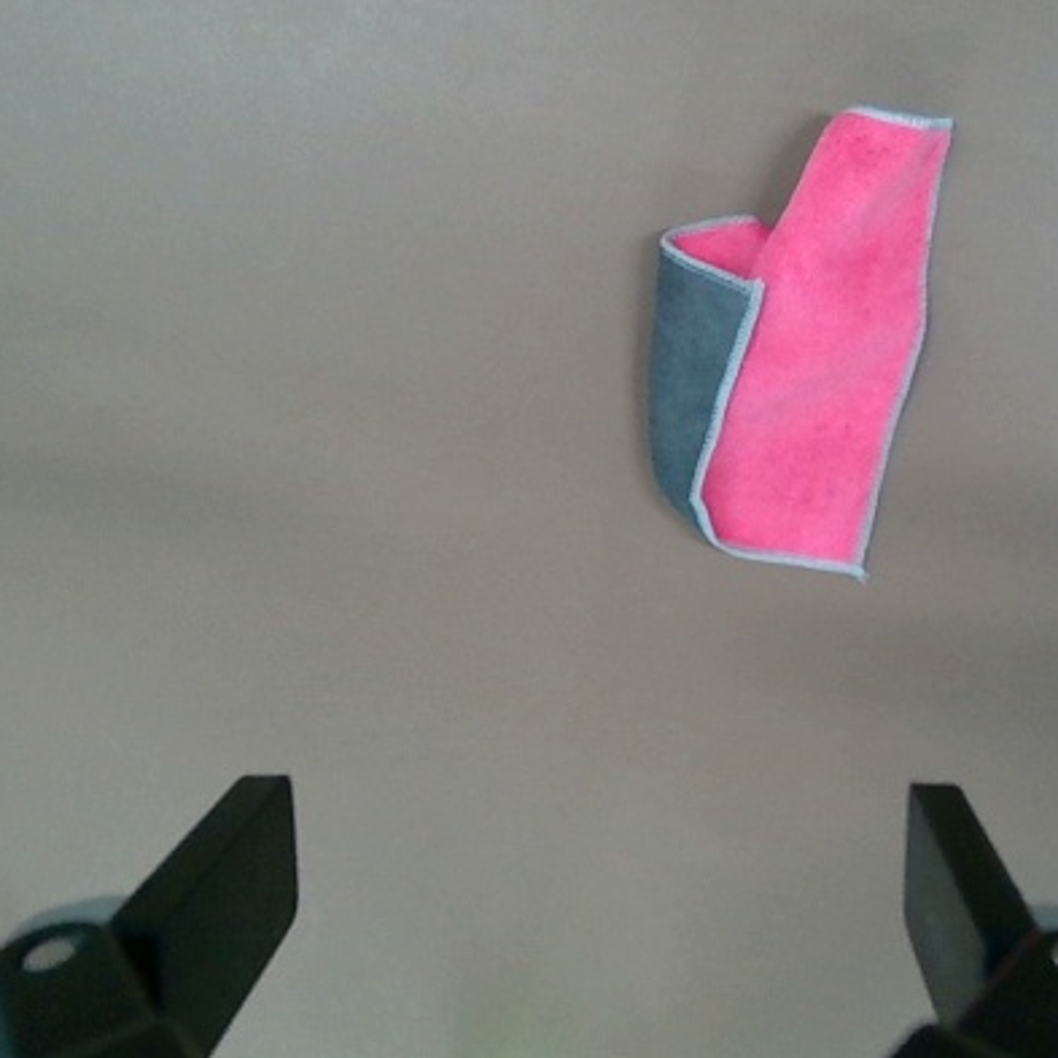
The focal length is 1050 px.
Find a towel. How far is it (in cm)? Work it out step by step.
Pixel: (790, 324)
Endpoints: (755, 558), (809, 163)
Size in pixels = √((809 − 755)² + (558 − 163)²) = 399 px
Actual size ≈ 20.5 cm
Distance = focal length × actual size ÷ size in pixels = 1050 × 20.5 ÷ 399 = 53.9 cm
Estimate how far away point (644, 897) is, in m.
0.606
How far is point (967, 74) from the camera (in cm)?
50.6
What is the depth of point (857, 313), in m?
0.508
